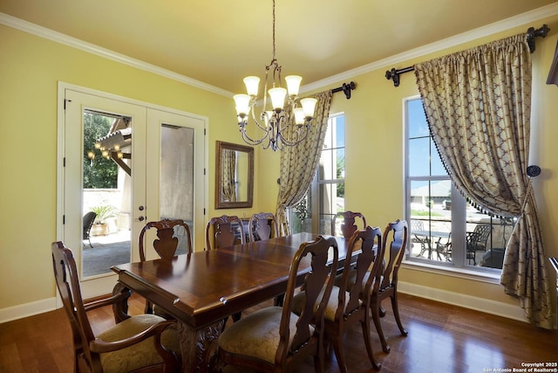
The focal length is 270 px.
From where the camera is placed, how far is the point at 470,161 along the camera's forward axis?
2.84 meters

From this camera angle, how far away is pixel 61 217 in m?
2.99

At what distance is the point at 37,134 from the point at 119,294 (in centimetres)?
227

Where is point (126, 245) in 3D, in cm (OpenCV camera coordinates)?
(-196, 75, 350)

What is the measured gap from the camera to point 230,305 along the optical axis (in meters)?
1.37

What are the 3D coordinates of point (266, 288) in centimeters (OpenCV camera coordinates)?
(-7, 58, 155)

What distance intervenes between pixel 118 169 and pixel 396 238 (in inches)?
129

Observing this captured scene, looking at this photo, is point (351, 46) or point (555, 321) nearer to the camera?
point (555, 321)

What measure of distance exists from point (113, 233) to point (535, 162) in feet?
15.2

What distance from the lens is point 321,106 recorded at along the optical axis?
408cm

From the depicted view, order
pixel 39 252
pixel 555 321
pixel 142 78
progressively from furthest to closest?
pixel 142 78 → pixel 39 252 → pixel 555 321

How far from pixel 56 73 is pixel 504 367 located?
16.0 ft

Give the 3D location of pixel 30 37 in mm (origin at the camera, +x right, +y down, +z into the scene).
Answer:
(-2567, -1529, 2809)

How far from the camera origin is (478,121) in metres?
2.79

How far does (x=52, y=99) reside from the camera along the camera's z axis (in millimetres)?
2949

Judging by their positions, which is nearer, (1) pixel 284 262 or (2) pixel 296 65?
(1) pixel 284 262

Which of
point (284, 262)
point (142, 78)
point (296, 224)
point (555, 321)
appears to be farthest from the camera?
point (296, 224)

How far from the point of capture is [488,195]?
274 cm

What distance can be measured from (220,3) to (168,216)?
2730 mm

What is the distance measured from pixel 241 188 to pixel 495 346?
3786mm

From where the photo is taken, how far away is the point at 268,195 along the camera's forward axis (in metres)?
4.91

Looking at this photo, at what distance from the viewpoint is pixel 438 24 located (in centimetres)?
279

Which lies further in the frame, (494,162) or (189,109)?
(189,109)
